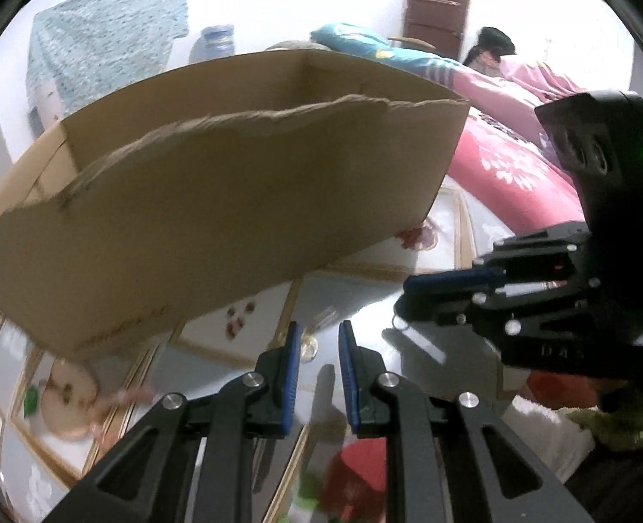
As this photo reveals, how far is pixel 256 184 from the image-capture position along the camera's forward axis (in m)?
0.102

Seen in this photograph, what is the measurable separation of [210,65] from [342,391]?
1.027ft

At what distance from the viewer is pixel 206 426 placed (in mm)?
61

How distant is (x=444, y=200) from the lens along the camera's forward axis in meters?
0.247

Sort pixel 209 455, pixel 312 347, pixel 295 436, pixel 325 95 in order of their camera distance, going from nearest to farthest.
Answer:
pixel 209 455 < pixel 295 436 < pixel 312 347 < pixel 325 95

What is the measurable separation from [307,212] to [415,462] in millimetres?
116

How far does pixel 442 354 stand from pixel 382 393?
0.093 meters

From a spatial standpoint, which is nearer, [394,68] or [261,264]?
[261,264]

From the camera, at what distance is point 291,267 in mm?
160

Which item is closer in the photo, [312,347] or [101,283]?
[101,283]

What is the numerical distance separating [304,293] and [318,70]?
0.824 ft

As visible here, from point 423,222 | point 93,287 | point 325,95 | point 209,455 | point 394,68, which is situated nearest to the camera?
point 209,455

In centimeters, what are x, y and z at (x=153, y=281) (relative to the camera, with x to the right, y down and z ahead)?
(-8.0, 0.9, 10.6)

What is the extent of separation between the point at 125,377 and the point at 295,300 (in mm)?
121

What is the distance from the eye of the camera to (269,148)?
3.60 inches

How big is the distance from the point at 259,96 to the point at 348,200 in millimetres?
216

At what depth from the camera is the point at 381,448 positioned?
106 millimetres

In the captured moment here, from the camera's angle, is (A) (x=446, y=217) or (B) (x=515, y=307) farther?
(A) (x=446, y=217)

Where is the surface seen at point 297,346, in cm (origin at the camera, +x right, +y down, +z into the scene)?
(-1.0, 3.5, 10.3)

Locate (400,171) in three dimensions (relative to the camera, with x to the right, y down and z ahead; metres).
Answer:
(0.047, -0.054, 0.145)

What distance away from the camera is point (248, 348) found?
0.453ft

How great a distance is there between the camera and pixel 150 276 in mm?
103

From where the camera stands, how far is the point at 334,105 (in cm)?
9.0
